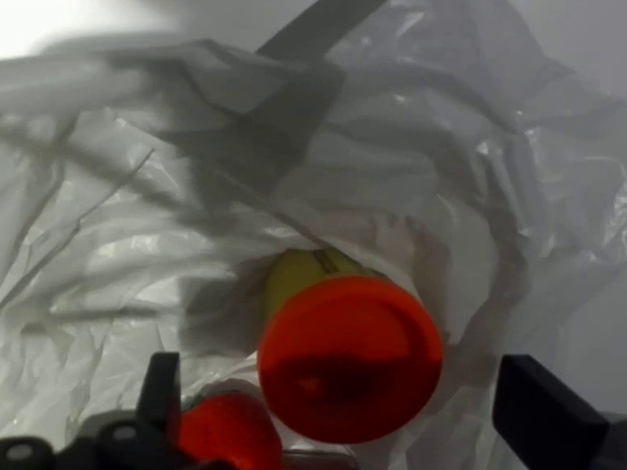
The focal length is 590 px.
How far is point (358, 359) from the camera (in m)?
0.164
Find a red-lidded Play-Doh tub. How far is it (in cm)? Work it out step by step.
Location: (352, 353)
Edges: (260, 339), (443, 358)
Span in the image = √((443 − 260)² + (358 − 339)²) = 184 px
True span ≈ 5.1 cm
Distance = focal length × true span / span in the image = 590 × 5.1 / 184 = 16.4 cm
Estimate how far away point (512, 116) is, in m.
0.139
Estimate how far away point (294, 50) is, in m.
0.176
